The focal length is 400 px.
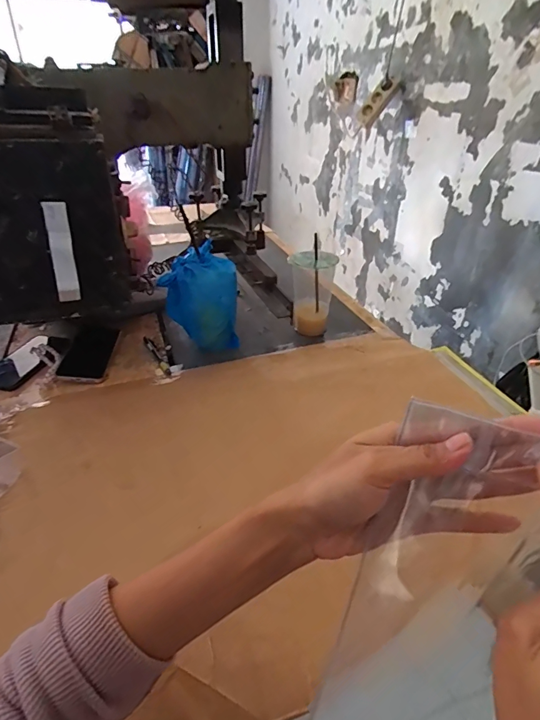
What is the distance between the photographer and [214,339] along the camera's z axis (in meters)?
0.722

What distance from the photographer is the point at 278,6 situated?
77.36 inches

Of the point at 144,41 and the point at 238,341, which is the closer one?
the point at 238,341

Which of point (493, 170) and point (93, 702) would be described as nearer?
point (93, 702)

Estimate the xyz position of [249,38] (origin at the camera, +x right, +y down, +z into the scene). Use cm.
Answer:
(-11.9, -183.2, 230.4)

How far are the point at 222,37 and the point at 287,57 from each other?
5.303 ft

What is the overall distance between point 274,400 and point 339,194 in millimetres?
1483

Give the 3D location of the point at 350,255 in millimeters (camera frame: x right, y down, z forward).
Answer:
(360, -470, 1814)

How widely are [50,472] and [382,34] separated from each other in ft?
5.360

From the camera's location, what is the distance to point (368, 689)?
99.1 centimetres

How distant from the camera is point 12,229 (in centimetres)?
53.7

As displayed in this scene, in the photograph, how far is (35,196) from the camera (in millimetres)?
529

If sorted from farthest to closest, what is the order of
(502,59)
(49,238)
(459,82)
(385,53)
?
(385,53) → (459,82) → (502,59) → (49,238)

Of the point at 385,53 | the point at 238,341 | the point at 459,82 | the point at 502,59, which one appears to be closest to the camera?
the point at 238,341

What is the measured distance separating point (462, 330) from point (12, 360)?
3.927 ft

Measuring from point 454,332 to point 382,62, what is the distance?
919 mm

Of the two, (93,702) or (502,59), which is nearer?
(93,702)

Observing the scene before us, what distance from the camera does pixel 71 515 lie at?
1.641ft

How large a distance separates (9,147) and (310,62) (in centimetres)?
180.9

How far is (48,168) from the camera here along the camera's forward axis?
52.1cm

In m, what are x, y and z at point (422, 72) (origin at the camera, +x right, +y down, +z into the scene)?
(0.455, -0.857, 1.203)

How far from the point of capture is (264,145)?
2492 millimetres

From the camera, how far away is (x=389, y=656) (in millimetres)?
1008
